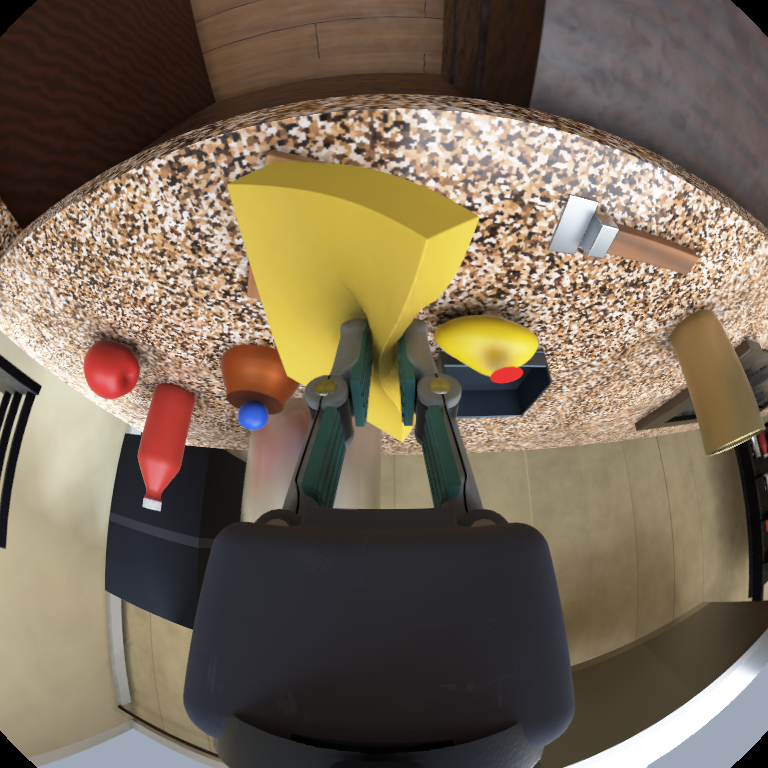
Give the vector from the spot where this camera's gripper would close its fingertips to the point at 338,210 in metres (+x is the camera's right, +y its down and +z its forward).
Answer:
(-0.015, -0.045, -0.047)

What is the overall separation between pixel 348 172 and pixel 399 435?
15.1cm

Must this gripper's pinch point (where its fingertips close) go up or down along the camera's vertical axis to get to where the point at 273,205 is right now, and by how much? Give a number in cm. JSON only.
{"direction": "up", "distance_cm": 5.9}

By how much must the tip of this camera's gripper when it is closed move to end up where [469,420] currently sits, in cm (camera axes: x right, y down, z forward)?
(16.8, 8.3, 45.9)

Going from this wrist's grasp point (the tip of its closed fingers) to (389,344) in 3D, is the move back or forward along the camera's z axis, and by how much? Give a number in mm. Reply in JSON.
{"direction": "back", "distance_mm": 19}

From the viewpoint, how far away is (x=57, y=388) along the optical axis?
33.88 inches

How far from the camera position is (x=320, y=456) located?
0.274 feet

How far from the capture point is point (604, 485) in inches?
50.12

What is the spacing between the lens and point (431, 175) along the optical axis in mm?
181

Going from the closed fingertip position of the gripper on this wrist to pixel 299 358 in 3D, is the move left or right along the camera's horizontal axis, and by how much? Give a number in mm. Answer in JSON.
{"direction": "left", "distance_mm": 53}

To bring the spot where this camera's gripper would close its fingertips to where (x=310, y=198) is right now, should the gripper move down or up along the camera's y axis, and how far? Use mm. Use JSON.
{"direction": "up", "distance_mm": 52}

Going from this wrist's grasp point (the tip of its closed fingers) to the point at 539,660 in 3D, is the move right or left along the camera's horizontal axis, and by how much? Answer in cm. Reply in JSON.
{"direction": "right", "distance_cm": 2.5}

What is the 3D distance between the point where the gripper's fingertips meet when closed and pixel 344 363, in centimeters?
2.7

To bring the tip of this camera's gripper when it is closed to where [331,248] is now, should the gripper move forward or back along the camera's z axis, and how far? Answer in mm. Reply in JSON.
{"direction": "back", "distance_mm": 30}

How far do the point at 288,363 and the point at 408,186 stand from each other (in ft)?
0.48

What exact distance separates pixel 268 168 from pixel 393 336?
0.10 m

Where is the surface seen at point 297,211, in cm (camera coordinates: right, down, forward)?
(-3.2, -6.4, 10.0)

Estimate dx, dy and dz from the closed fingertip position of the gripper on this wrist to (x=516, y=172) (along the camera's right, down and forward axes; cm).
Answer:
(9.4, -13.8, 3.5)

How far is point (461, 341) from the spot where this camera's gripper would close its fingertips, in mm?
171

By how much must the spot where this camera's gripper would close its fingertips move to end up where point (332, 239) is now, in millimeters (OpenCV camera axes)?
(-18, -40, -35)
